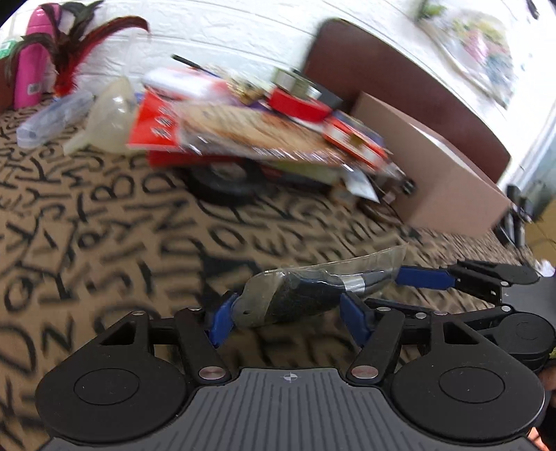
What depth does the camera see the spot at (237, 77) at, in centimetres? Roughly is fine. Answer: 29 centimetres
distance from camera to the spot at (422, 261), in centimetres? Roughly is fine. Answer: 29 centimetres
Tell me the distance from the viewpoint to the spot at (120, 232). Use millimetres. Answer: 160 millimetres
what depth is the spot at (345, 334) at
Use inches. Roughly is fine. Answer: 7 inches
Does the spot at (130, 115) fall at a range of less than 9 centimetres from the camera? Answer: no
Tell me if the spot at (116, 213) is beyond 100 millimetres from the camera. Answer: yes
